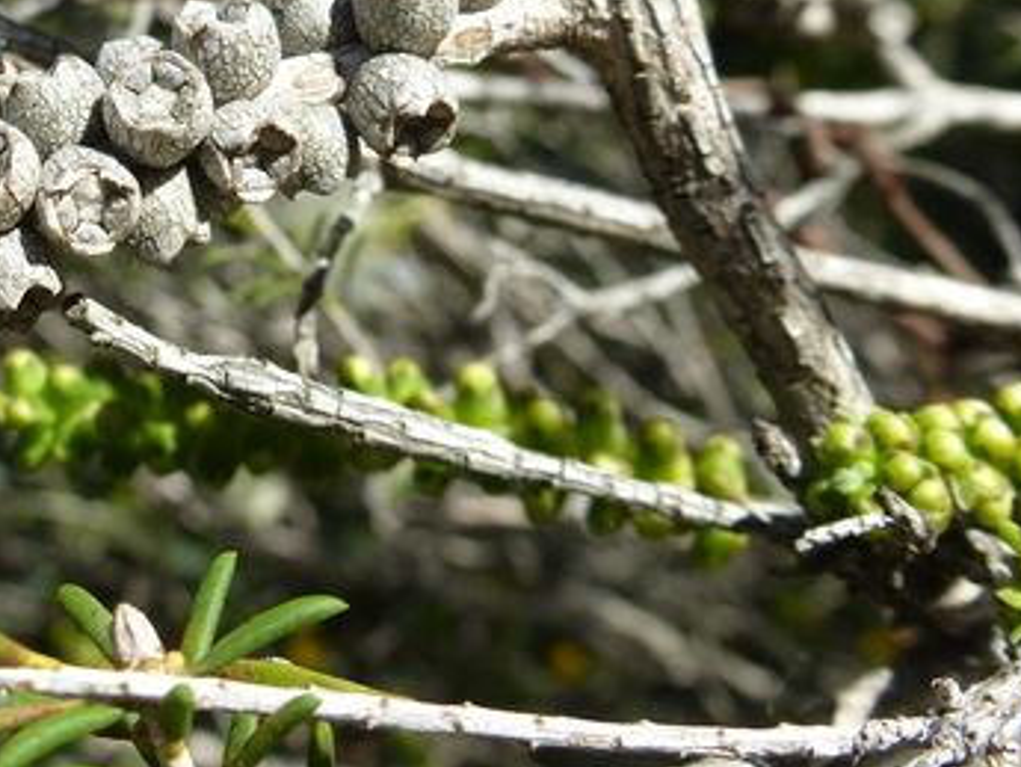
### The grey weathered stick located at (409, 430), length end to end?
1.8 inches

### What gripper opening do I need for the grey weathered stick located at (409, 430)?
0.1 inches

